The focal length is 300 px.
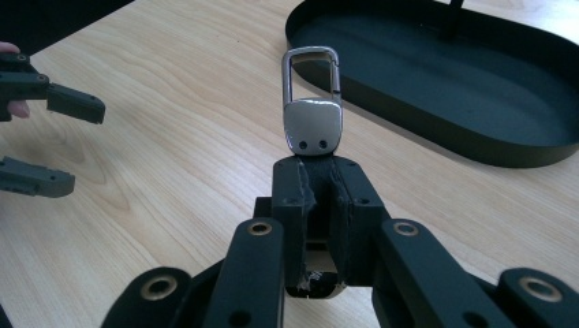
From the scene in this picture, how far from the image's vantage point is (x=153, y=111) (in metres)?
0.303

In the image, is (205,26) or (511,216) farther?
(205,26)

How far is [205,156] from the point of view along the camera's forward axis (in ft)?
0.868

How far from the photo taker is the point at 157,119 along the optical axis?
29.6 centimetres

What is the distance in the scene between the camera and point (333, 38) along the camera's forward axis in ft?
1.130

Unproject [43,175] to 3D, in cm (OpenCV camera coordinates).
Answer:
(-15.9, 0.8, 19.1)

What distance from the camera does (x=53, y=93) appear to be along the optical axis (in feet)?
0.756

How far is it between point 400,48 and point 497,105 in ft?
0.377

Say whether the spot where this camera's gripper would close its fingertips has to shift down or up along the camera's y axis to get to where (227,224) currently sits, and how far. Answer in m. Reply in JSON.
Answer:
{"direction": "down", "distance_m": 0.040}

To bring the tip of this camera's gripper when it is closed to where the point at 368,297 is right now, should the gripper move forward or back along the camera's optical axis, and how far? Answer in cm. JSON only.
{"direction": "forward", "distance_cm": 7.8}

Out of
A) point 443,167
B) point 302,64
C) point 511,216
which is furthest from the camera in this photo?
point 302,64

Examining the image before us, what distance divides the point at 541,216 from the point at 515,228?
0.023 meters

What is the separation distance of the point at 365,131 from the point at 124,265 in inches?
8.66

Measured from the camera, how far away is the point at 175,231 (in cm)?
22.7

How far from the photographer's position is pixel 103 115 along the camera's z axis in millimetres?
251

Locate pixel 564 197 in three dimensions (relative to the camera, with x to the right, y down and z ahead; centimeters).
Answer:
(20.3, 2.5, 21.7)

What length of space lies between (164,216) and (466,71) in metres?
0.314

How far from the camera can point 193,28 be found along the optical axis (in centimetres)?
38.6

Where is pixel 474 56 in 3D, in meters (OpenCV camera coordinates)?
(0.193, -0.111, 0.307)

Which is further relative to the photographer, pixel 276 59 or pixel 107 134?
pixel 276 59

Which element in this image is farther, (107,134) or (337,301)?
(107,134)

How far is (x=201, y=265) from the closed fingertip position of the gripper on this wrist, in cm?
13.8

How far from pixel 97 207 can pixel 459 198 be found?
11.34 inches

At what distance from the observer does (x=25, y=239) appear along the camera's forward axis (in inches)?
9.19

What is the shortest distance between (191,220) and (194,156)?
0.204ft

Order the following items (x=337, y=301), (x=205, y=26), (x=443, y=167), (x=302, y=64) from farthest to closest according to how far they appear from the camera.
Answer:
(x=205, y=26) > (x=302, y=64) > (x=443, y=167) > (x=337, y=301)

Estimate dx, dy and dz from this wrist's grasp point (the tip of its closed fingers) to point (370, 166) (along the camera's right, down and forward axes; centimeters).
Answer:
(5.9, -0.5, 13.3)
